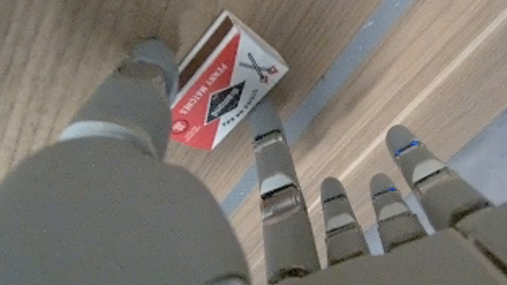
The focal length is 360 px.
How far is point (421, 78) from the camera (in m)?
0.249
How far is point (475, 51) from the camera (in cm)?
25.8
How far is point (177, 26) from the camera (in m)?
0.133
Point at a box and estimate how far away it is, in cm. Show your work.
Pixel: (230, 68)
Edges: (183, 60), (245, 112)
Apparent span = sqrt((245 - 183)^2 + (112 - 60)^2) = 81 px
Physical span ≈ 3.5 cm
Distance from the camera = focal length * physical span / apparent span = 360 * 3.5 / 81 = 15.6 cm
